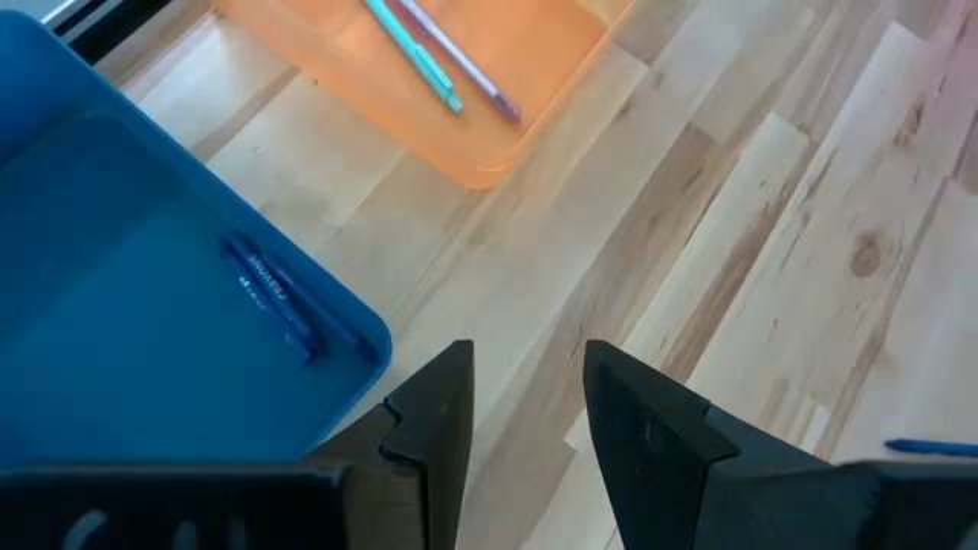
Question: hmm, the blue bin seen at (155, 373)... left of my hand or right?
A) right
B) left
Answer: B

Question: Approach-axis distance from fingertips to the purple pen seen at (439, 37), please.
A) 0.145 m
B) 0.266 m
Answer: B

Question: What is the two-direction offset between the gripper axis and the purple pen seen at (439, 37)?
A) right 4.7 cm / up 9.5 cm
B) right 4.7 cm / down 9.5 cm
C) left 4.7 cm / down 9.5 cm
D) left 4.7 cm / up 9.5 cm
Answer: D

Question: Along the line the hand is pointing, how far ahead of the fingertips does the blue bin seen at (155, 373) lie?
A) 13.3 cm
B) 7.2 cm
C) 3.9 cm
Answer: A

